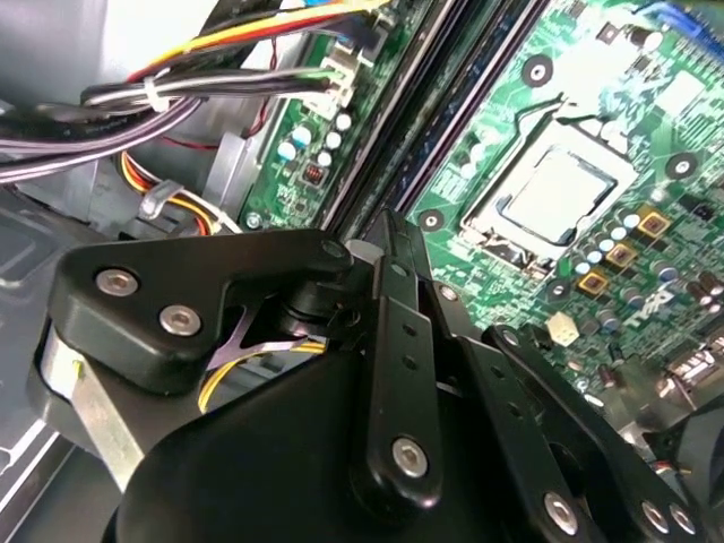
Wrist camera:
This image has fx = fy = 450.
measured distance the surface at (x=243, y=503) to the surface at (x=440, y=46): 16 cm.
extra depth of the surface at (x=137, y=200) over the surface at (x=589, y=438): 10 cm.
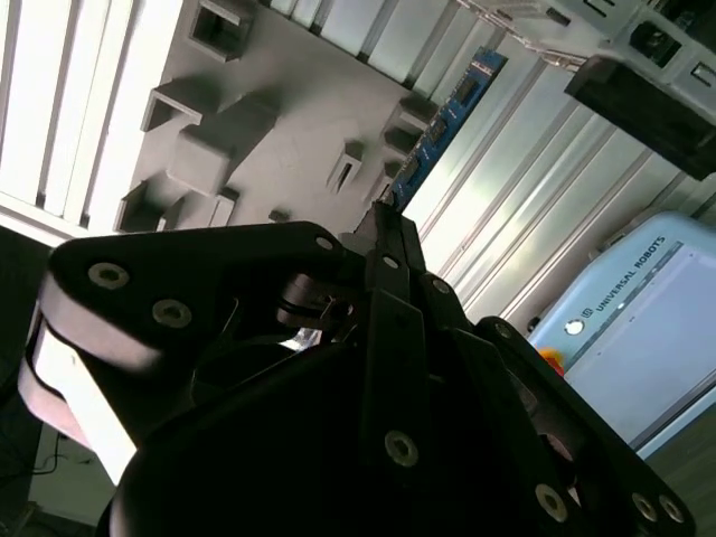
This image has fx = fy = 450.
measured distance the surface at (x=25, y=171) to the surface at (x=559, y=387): 45 cm.
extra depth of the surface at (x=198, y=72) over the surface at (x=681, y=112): 14 cm.
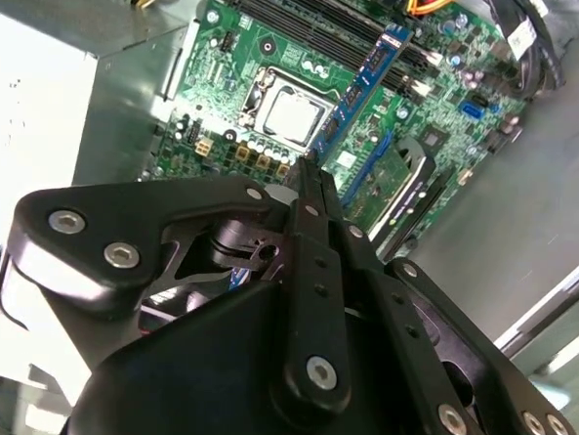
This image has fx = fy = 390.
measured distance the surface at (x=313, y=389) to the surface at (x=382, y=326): 3 cm.
